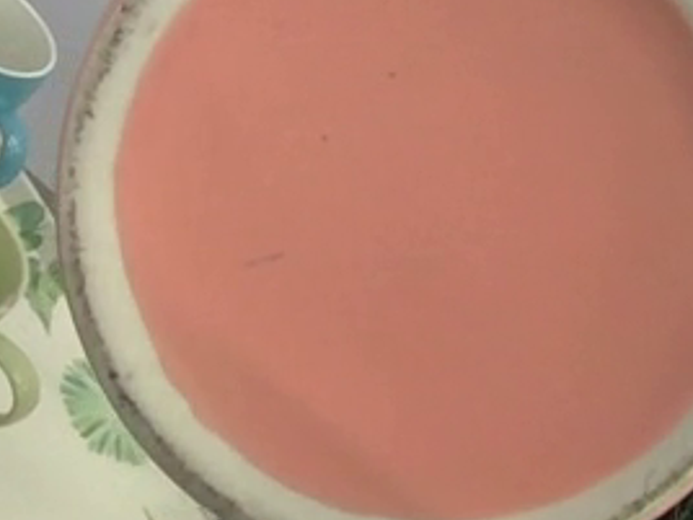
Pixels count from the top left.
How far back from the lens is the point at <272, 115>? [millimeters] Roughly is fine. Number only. 85
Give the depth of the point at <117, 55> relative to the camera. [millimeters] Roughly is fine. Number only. 87
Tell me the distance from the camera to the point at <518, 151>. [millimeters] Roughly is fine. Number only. 82
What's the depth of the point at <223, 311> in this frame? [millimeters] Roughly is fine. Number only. 87
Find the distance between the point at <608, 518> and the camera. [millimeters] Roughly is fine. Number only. 83
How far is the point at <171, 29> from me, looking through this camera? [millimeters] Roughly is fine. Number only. 86
